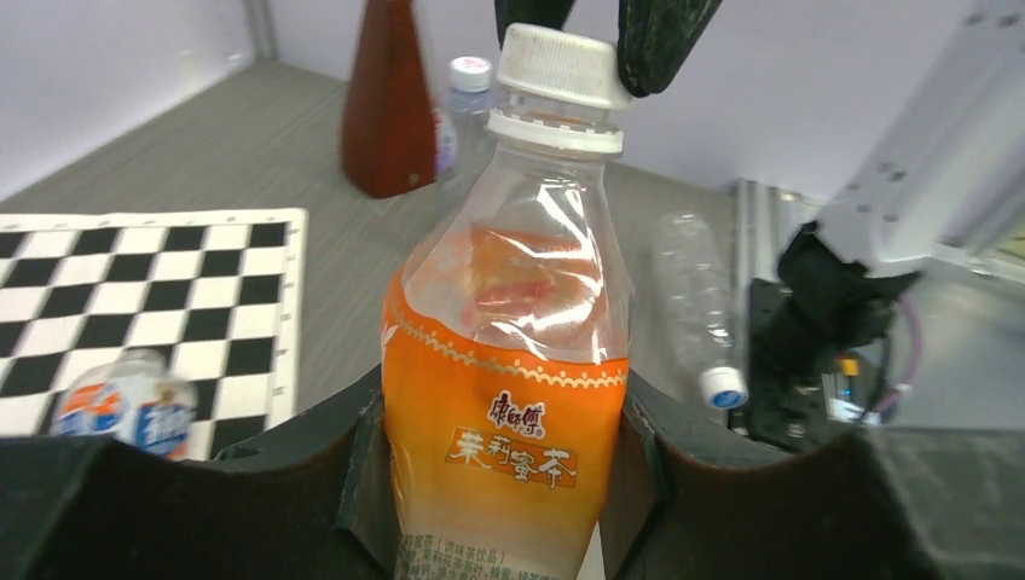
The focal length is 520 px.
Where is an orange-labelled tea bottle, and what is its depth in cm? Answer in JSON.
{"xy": [507, 320], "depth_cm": 9.5}
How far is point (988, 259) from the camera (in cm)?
65.3
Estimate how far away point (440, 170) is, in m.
0.483
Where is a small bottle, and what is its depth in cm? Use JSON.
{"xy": [691, 277], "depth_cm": 49.1}
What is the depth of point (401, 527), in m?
0.096
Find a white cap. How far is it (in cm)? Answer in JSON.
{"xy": [724, 389], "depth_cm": 40.9}
